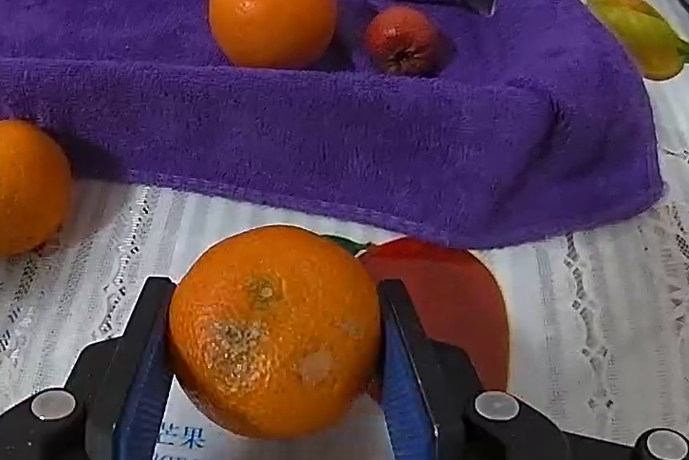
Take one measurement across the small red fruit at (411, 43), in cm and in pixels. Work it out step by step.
Actual span ≈ 2.5 cm
Edges: (365, 29), (441, 52)
Span in pixels = √((441 - 365)² + (52 - 29)²) = 79 px
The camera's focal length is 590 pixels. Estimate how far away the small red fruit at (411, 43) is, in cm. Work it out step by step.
Distance = focal length × actual span / span in pixels = 590 × 2.5 / 79 = 18.7 cm
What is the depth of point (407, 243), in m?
0.15
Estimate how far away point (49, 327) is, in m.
0.14
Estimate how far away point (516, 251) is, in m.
0.14
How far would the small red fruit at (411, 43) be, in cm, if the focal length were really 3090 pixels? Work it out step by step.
Distance = focal length × actual span / span in pixels = 3090 × 2.5 / 79 = 97.8 cm
